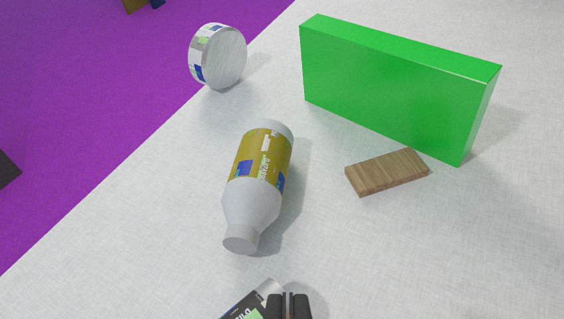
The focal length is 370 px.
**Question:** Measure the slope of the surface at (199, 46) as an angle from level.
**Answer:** Around 43°.

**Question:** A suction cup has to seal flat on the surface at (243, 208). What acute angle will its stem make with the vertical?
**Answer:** Around 29°.

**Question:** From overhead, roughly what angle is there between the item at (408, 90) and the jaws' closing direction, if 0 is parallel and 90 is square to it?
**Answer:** Around 41°.

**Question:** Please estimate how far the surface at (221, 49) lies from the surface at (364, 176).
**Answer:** Around 25cm.

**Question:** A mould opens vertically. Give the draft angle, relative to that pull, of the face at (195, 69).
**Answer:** Around 5°.

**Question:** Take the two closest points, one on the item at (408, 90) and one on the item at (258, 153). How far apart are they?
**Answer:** Around 8cm.

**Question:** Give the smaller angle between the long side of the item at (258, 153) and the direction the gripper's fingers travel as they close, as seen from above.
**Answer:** Around 81°.

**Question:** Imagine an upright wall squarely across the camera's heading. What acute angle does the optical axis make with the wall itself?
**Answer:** Around 44°.

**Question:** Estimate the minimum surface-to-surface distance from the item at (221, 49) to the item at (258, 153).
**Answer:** Around 12cm.

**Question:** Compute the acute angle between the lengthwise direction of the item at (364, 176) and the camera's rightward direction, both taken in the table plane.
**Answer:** Around 18°.

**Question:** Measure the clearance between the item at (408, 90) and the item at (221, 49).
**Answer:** Around 11cm.

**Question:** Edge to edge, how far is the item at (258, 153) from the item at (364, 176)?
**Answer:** Around 6cm.

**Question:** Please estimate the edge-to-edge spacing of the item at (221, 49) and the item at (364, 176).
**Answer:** Around 22cm.

